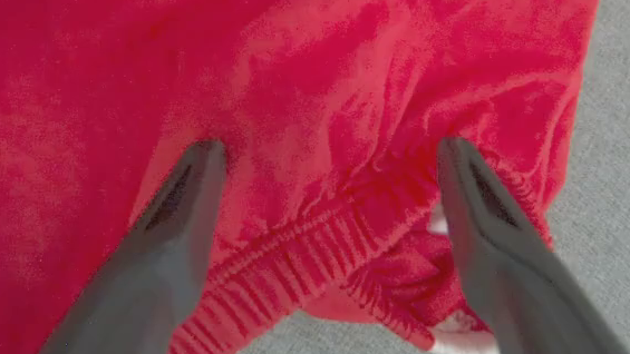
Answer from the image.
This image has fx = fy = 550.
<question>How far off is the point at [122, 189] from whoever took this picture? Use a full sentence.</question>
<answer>The estimated depth of the point at [122, 189] from the camera is 11.9 centimeters.</answer>
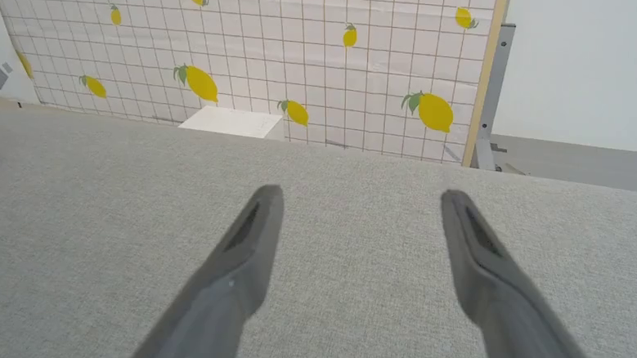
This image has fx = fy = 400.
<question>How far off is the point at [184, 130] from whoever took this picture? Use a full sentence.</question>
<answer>The estimated depth of the point at [184, 130] from the camera is 49.7 centimeters.</answer>
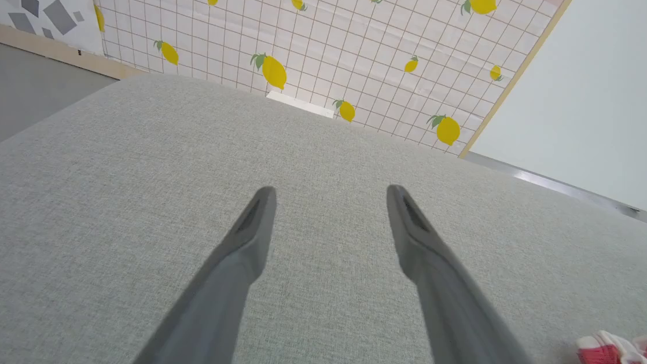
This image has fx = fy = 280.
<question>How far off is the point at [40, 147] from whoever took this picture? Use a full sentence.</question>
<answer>The estimated depth of the point at [40, 147] from the camera is 23.8 centimeters.</answer>
